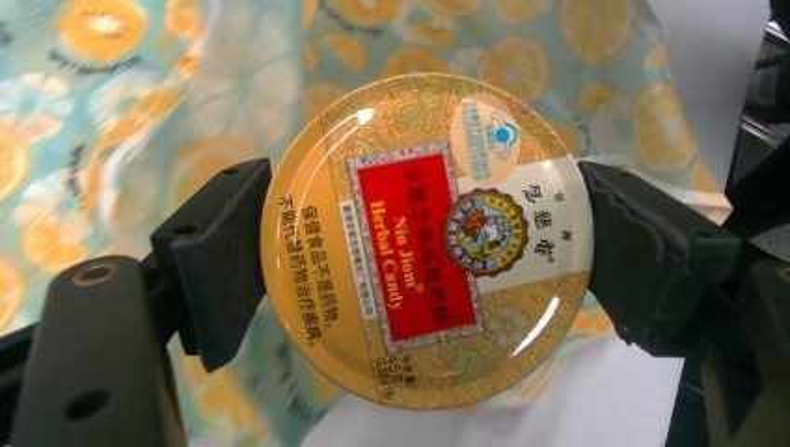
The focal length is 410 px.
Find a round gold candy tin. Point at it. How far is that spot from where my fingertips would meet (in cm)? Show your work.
Where the fingertips would meet: pixel (412, 205), depth: about 10.8 cm
Round gold candy tin: pixel (425, 228), depth: about 7.5 cm
Ahead = object depth - fingertip depth = 7.5 - 10.8 = -3.3 cm
Right of the fingertips: about 0.1 cm
Down from the fingertips: about 0.5 cm
Distance = sqrt(ahead^2 + right^2 + down^2) = sqrt((-3.3)^2 + 0.1^2 + 0.5^2) = 3.3 cm
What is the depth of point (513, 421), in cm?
21.4
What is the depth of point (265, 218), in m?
0.074
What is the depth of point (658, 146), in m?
0.226
